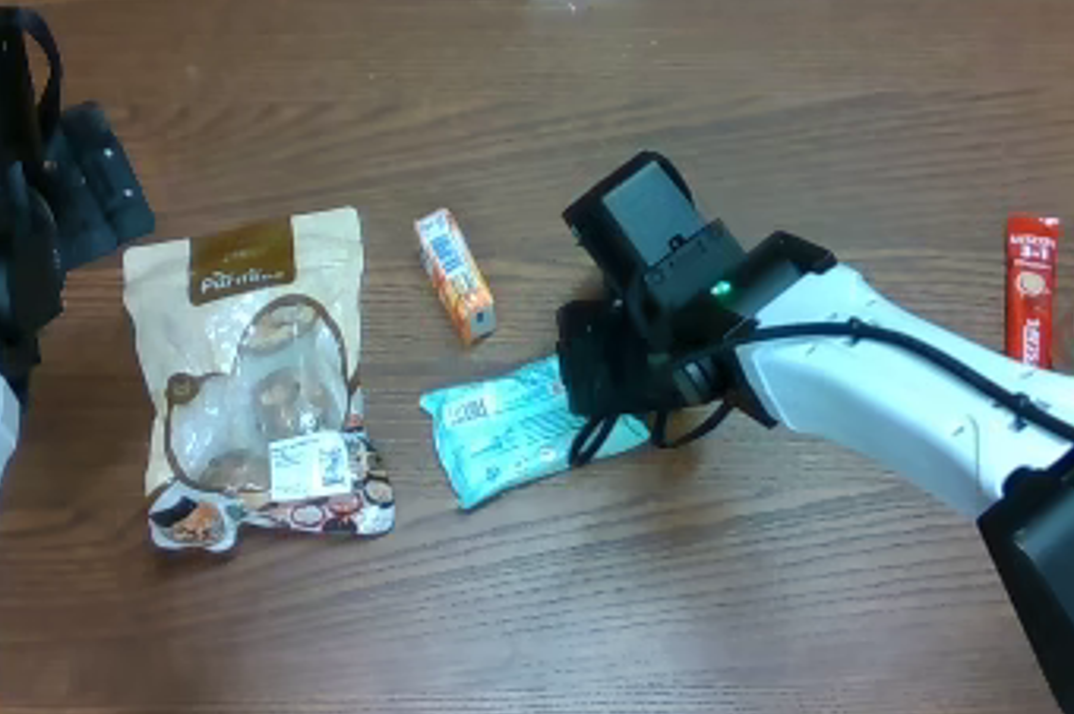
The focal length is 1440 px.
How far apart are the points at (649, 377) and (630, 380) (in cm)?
2.5
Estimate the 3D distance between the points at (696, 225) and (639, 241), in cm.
3.0
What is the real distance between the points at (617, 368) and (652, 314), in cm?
5.7
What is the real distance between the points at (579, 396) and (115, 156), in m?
0.281
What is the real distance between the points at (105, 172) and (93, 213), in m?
0.028
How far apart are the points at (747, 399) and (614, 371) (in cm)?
16.9
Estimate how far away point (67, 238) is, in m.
0.677
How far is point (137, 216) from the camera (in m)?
0.706
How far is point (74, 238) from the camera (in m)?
0.678
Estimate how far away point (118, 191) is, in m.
0.701
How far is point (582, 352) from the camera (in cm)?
81.7
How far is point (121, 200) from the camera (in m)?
0.702
